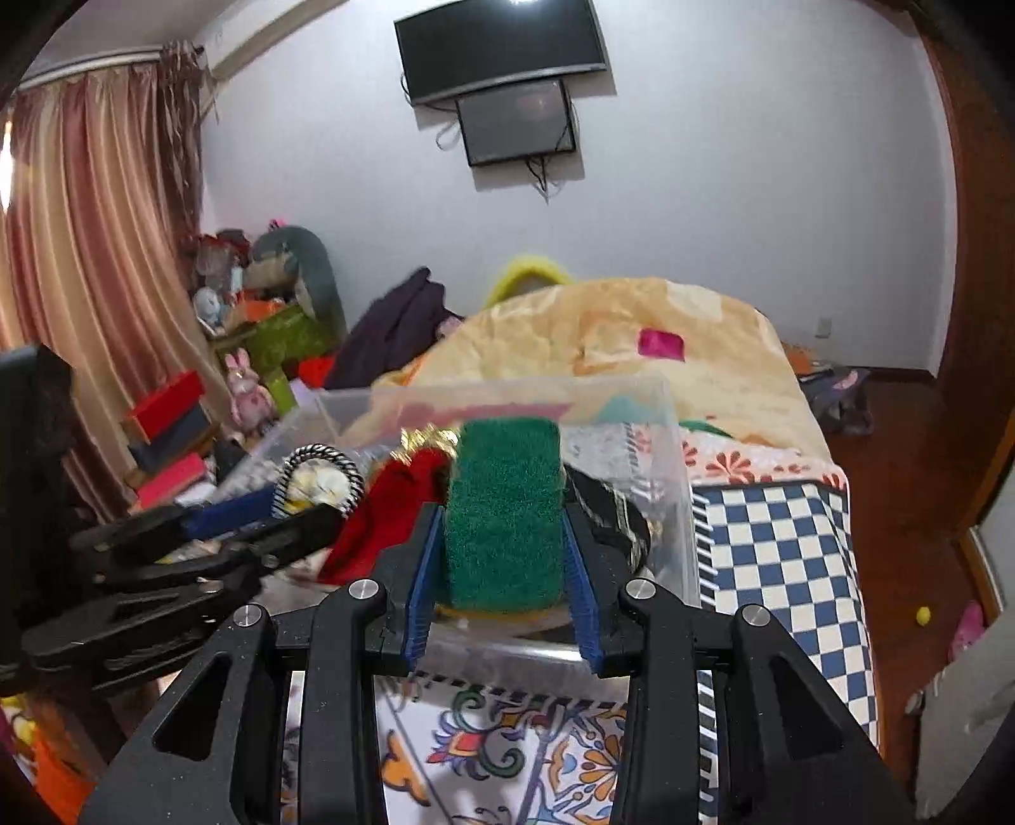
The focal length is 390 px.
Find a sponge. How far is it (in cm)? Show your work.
Position in the image: (505, 497)
Edges: (446, 515), (560, 515)
Size in the image = 560 − 446 = 114 px
Actual size ≈ 3.3 cm
Distance from the camera = focal length × actual size / size in the image = 390 × 3.3 / 114 = 11.3 cm
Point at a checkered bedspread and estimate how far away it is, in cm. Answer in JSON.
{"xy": [773, 545], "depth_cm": 17.5}
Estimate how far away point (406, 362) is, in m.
0.821
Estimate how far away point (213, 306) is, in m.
1.488
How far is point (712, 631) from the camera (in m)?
0.067
